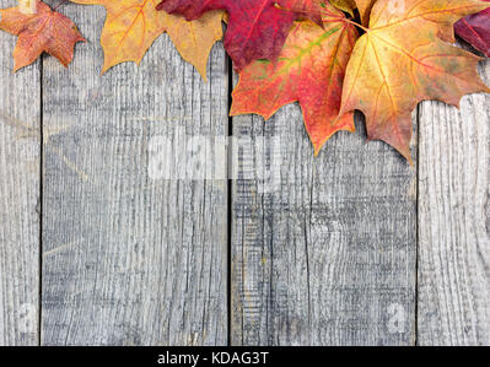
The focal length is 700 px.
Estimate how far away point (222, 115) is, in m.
0.467
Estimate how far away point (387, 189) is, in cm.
46.9
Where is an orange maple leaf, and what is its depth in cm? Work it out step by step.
Pixel: (302, 79)
Edge pixels: (262, 115), (355, 30)
Apparent size = √((355 − 262)² + (115 − 30)²) = 126 px
Actual size ≈ 8.2 cm
Depth = focal length × actual size ÷ apparent size = 700 × 8.2 ÷ 126 = 45.6 cm
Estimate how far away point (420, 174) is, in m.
0.468
